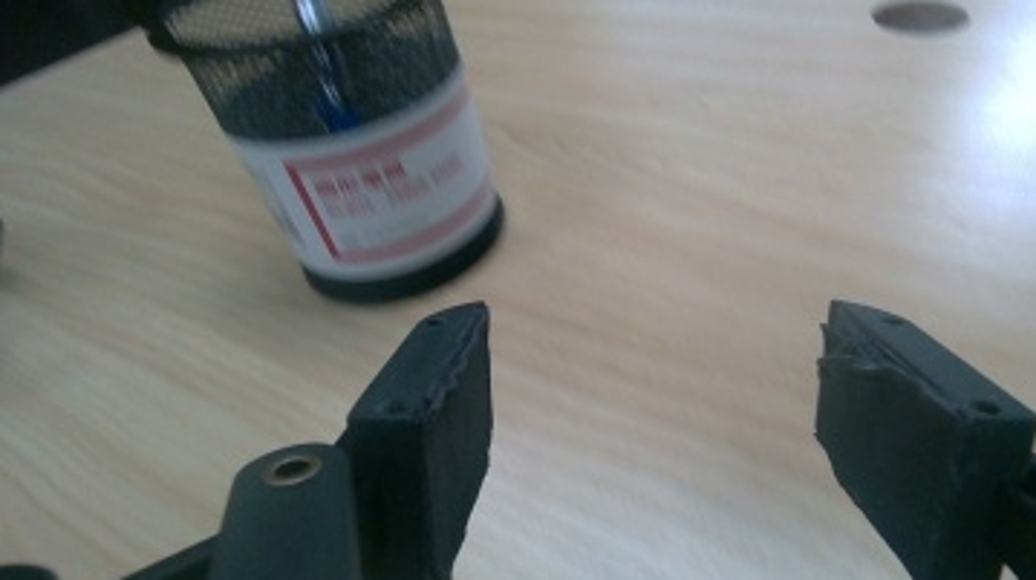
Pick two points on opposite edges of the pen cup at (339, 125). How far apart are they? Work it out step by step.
Actual span ≈ 7.4 cm
Edge pixels: (236, 152), (468, 92)
Span in pixels = √((468 − 236)² + (152 − 92)²) = 240 px
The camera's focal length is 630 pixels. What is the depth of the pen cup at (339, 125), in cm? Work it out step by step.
Distance from the camera = focal length × actual span ÷ span in pixels = 630 × 7.4 ÷ 240 = 19.4 cm
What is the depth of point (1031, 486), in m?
0.070
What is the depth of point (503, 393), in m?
0.198
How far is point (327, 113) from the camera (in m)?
0.180
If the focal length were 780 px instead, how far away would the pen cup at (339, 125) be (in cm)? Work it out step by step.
Distance from the camera = focal length × actual span ÷ span in pixels = 780 × 7.4 ÷ 240 = 24.1 cm
